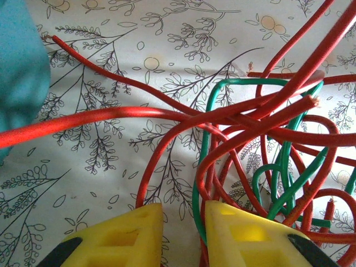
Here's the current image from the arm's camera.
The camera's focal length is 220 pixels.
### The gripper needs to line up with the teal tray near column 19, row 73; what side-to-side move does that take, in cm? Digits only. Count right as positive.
-6.0

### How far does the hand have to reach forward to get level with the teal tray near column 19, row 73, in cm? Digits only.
0.9

